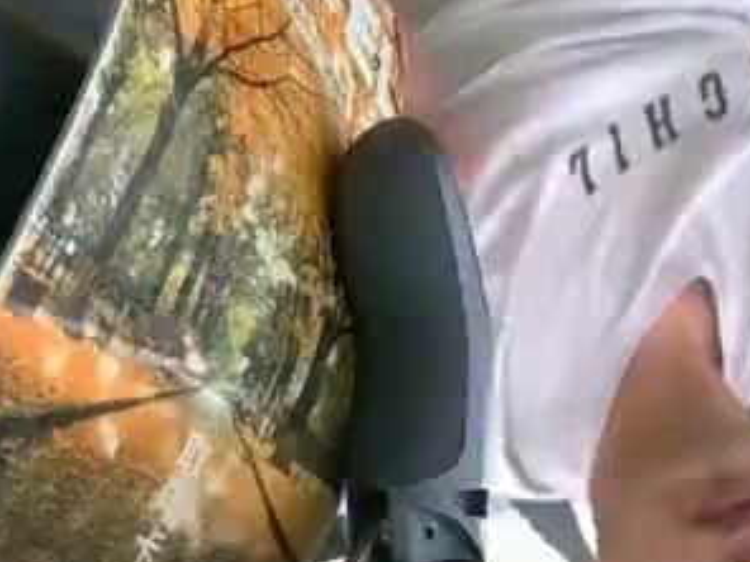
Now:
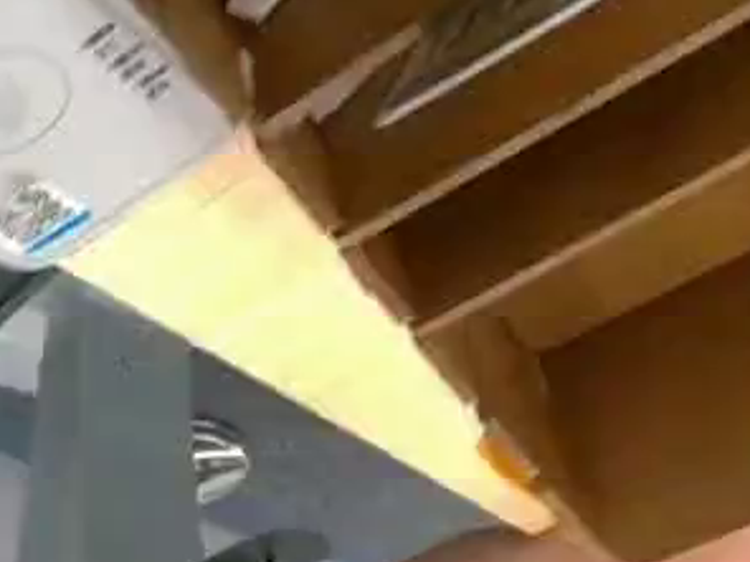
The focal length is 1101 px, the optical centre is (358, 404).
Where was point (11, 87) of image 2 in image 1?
out of view
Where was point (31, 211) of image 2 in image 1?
out of view
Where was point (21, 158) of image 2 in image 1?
out of view
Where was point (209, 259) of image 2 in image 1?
out of view
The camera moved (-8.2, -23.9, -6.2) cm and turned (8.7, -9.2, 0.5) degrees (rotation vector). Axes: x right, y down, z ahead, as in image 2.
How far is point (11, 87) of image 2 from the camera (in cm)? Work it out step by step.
Same point in image 1: out of view, so can't triangulate
Estimated depth ≈ 23.5 cm
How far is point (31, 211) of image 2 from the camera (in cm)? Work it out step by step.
Same point in image 1: out of view, so can't triangulate
Estimated depth ≈ 26.8 cm
